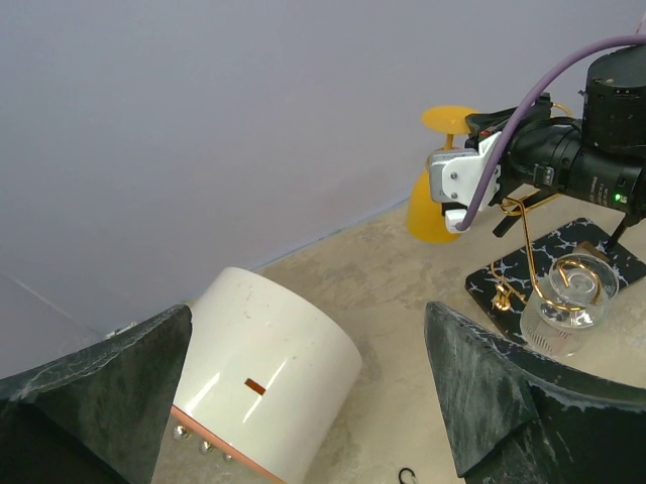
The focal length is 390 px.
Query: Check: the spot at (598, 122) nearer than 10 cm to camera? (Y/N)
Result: N
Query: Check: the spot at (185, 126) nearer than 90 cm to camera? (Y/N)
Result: Y
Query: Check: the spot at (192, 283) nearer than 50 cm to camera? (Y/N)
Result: N
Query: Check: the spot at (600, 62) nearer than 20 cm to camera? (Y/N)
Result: N
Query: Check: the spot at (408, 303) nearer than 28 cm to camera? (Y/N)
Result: N
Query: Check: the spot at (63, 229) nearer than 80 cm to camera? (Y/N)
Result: Y
